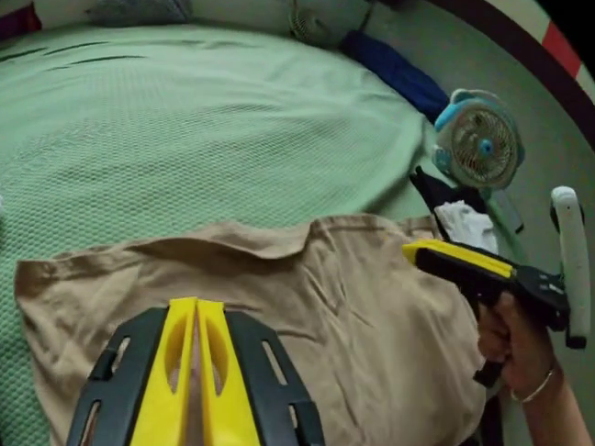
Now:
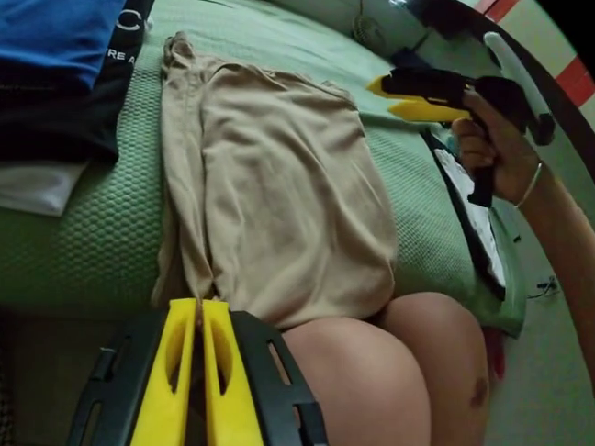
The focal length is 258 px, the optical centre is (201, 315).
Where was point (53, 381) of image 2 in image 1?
out of view
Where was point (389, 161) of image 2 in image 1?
[379, 295]
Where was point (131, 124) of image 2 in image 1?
out of view
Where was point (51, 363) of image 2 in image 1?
out of view
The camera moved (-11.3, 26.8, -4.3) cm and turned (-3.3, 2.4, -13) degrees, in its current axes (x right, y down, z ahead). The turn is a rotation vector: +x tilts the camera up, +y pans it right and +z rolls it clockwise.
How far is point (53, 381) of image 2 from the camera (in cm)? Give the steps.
In image 1: out of view, so can't triangulate
Depth by eye ≈ 54.0 cm
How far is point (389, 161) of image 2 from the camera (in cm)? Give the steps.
In image 1: (379, 295)
Lens distortion: too large to triangulate
Depth by eye ≈ 32.0 cm
